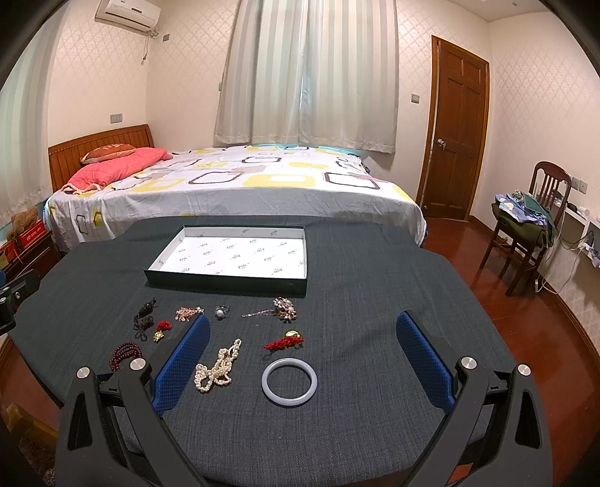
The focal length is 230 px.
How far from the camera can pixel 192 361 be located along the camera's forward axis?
86mm

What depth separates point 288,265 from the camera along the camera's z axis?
478 mm

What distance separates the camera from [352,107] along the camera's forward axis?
1.67m

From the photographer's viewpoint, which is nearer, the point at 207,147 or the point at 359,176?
the point at 359,176

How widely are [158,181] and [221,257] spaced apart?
2.384ft

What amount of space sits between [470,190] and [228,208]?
260.7cm

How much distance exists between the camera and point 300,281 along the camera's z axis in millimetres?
394

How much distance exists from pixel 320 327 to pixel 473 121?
2684mm

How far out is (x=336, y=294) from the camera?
0.41m

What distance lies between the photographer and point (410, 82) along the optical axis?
1.55 metres

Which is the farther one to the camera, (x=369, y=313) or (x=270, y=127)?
(x=270, y=127)

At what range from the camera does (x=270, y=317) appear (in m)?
0.35

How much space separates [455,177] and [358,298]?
2382mm

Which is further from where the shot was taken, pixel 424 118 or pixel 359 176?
pixel 424 118

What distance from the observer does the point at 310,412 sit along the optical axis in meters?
0.22

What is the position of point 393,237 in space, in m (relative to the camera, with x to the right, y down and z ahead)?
(0.267, -0.042, 0.642)

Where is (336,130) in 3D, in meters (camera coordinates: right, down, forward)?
(0.289, -1.057, 1.792)

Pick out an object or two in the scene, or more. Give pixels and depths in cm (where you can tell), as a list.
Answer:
- ring (221, 311)
- chair (528, 249)
- flower hairpin (281, 308): 35.7 cm
- wooden door (455, 130): 172.7 cm
- pale bangle (289, 381)
- pearl necklace (218, 367)
